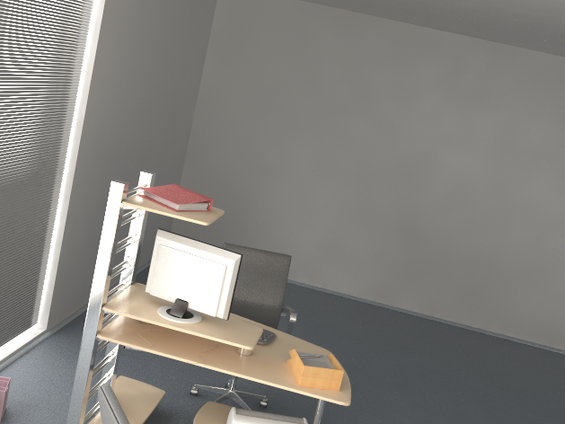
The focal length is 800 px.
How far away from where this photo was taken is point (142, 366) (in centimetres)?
579

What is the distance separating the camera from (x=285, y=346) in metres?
4.73

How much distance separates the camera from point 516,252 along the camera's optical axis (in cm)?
840

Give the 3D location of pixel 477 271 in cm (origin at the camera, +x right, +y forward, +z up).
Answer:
(207, 849, -63)

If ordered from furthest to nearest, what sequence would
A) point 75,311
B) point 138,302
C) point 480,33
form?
point 480,33, point 75,311, point 138,302

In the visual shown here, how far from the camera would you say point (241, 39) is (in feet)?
27.8

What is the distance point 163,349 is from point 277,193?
4.54 meters

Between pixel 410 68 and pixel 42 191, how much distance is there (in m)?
4.33

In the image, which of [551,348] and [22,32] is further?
[551,348]

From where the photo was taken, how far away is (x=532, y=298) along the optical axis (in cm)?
845

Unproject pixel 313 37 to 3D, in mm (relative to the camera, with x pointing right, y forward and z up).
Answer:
(331, 8355, 1841)

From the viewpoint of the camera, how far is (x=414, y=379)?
266 inches

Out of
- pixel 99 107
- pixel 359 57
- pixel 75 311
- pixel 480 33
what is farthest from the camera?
pixel 359 57

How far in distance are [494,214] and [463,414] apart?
2748 mm

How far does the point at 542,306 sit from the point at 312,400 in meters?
3.63

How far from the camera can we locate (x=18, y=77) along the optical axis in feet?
15.3

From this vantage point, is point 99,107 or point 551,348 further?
point 551,348

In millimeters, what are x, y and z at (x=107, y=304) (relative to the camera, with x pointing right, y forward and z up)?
(-942, 4296, -500)

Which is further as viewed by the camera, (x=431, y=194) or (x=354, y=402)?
(x=431, y=194)

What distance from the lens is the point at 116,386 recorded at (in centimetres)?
507

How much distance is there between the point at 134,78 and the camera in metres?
6.47

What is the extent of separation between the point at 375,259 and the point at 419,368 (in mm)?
1825

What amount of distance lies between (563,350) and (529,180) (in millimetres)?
1857
